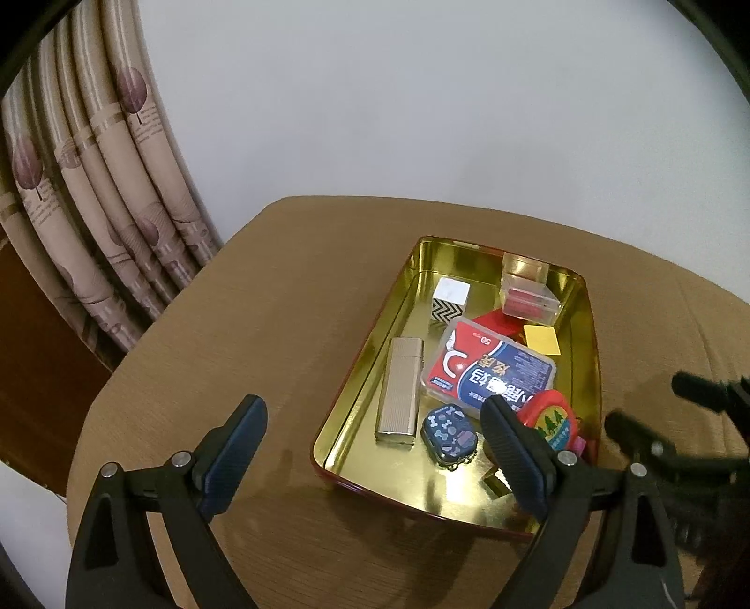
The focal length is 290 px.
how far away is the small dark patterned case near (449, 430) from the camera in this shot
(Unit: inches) About 7.1 inches from the camera.
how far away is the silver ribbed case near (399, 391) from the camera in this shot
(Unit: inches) About 8.1 inches from the camera.
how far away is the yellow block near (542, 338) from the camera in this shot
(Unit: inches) About 8.4 inches from the camera.
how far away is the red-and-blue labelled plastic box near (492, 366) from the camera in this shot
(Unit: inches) About 7.4 inches from the camera.
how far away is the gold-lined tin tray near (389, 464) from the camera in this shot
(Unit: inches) About 7.5 inches from the camera.
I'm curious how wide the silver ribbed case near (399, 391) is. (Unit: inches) Maybe 1.1 inches.
